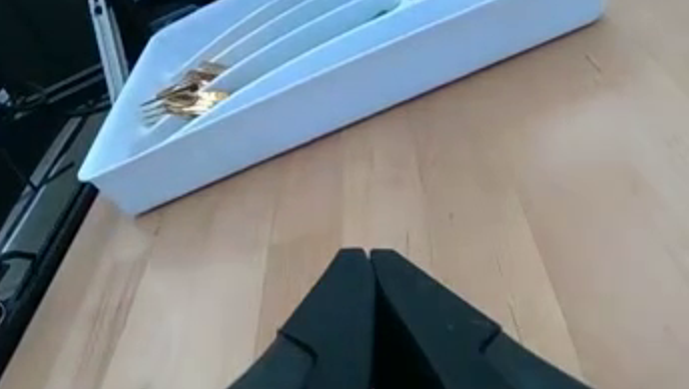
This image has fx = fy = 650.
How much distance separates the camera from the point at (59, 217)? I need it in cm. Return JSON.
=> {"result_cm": 53.5}
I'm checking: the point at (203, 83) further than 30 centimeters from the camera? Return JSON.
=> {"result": true}
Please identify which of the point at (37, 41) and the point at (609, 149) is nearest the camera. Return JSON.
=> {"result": "point at (609, 149)"}
